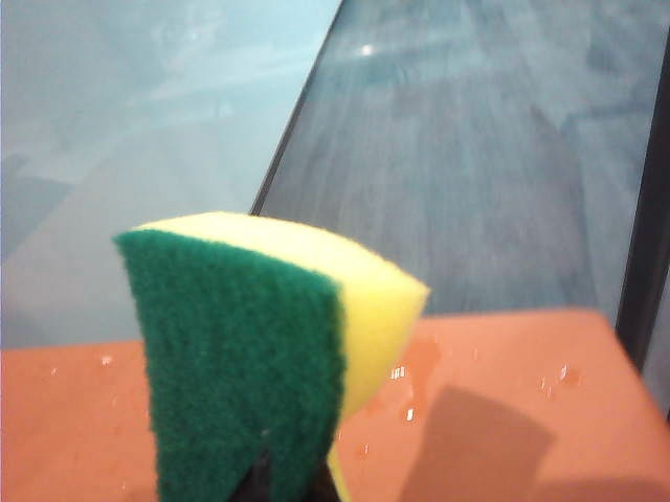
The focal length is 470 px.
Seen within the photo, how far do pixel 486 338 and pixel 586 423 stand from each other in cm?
9.1

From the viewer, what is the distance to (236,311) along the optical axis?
0.298 ft

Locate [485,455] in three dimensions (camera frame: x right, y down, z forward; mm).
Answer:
(92, 131, 305)

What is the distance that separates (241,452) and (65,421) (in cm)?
40.5

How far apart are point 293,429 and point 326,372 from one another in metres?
0.01

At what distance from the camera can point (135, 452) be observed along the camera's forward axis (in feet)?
1.23

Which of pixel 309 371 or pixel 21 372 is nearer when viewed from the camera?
pixel 309 371

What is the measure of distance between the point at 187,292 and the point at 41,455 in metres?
0.40

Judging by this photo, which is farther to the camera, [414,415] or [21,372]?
[21,372]

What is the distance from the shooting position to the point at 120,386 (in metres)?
0.43

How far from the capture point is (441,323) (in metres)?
0.40

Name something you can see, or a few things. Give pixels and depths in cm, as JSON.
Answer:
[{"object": "sponge", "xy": [251, 344], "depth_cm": 9.0}]

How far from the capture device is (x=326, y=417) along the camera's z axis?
0.280 ft

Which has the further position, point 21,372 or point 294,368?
point 21,372

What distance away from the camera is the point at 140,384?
42.8 centimetres

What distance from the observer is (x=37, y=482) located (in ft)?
1.23

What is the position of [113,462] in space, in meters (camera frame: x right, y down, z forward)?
(-0.177, 0.166, 0.372)

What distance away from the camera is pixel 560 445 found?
0.30 meters
